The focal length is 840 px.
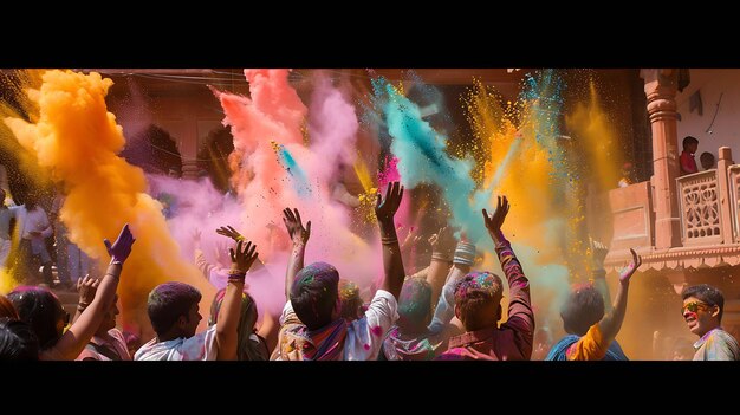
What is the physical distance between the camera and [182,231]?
5746mm

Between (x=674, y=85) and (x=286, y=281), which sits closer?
(x=286, y=281)

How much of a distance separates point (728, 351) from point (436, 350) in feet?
5.45

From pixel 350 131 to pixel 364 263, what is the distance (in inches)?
36.1

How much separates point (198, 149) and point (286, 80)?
77cm

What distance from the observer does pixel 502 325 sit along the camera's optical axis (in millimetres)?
4293

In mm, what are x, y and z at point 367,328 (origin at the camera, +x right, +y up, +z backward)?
(-15, -625, -4348)

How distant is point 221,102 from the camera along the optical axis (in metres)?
5.80

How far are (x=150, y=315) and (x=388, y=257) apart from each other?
129 centimetres

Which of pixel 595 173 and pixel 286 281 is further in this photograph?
pixel 595 173

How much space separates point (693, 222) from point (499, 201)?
1787 mm

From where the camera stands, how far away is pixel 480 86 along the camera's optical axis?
19.1 feet

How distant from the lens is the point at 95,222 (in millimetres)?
5520

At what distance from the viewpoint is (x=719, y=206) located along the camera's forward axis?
18.6 ft

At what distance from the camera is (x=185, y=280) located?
5594mm

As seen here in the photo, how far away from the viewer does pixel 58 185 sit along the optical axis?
5.57 metres

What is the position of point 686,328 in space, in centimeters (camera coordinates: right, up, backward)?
(208, -79, -551)

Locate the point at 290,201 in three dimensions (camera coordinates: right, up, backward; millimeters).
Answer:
(-546, 40, -5734)

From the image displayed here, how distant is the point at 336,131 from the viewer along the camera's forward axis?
585cm

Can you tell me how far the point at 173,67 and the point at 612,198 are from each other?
10.3 ft
